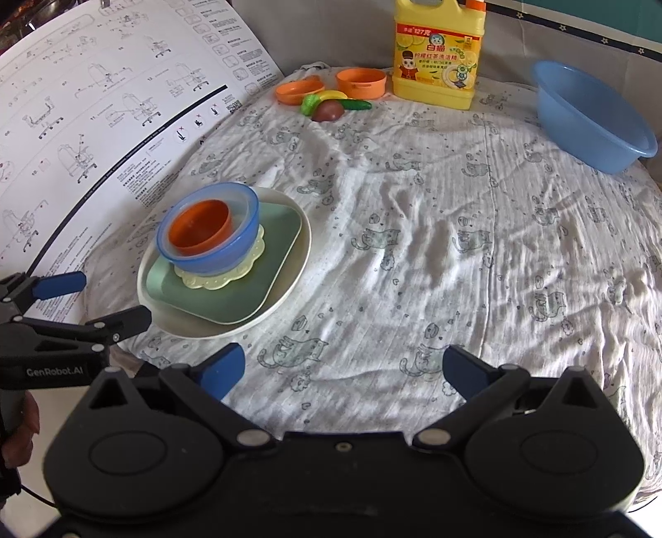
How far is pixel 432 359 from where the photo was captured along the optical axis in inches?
8.91

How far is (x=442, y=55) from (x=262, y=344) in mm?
492

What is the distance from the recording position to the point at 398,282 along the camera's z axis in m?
0.270

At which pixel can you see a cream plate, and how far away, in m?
(186, 327), 0.237 m

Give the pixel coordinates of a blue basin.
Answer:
[592, 116]

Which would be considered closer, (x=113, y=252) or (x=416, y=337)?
(x=416, y=337)

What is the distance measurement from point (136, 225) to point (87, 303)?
0.142 meters

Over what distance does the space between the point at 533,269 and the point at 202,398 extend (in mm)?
306

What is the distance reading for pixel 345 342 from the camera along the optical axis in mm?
237

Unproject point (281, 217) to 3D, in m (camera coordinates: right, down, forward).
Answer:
(-0.062, -0.057, 0.306)

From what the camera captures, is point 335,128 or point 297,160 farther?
point 335,128

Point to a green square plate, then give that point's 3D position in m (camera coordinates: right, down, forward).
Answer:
(257,286), at (-0.073, 0.011, 0.255)

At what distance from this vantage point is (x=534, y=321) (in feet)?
0.781

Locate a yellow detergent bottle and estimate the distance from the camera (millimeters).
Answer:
(435, 54), 392 millimeters

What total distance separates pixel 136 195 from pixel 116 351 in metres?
0.270

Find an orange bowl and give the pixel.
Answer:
[199,228]

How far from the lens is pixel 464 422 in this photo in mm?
61

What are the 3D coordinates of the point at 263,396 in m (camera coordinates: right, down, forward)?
(-0.060, 0.093, 0.213)

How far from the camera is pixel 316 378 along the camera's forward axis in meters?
0.220

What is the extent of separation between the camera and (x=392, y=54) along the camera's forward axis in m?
0.544

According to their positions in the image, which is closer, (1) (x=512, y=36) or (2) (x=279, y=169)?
(2) (x=279, y=169)

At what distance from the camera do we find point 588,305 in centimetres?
23.9

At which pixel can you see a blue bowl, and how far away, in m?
[224, 257], 0.243 m
